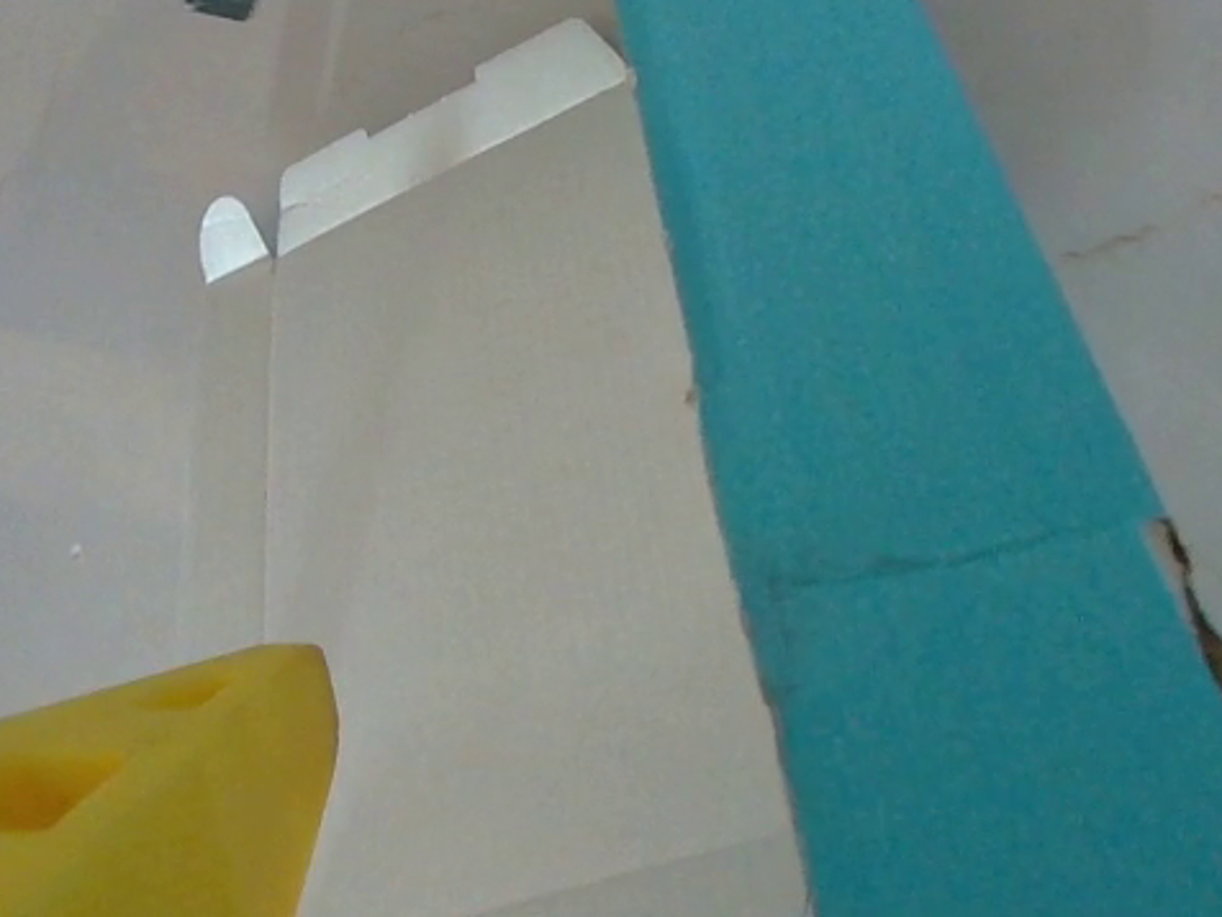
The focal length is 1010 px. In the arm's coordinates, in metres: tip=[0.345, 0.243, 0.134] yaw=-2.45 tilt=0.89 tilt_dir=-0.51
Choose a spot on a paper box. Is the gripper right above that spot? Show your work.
Paper box: pixel (902, 389)
Going straight down, the gripper lands at: (956, 698)
Error right in the image ≈ 0.027 m, after correcting for the viewing angle (in raw pixels, the point is left of the landing spot)
Error up in the image ≈ 0.018 m
Image right, in the arm's axes = (cos(yaw), sin(yaw)) = (cos(-2.45), sin(-2.45)) = (-0.770, -0.638)
Image up, in the arm's axes = (-sin(yaw), cos(yaw)) = (0.638, -0.770)
Move = error right × image right + error up × image up = 0.027 × (-0.770, -0.638) + 0.018 × (0.638, -0.770) = (-0.009, -0.031) m
Target = tip + move = (0.345, 0.243) + (-0.009, -0.031) = (0.336, 0.212) m
Length of the move = √((-0.009)² + (-0.031)²) = 0.032 m
Lined up (within 0.02 m)? 0.032 ≥ 0.02, so no
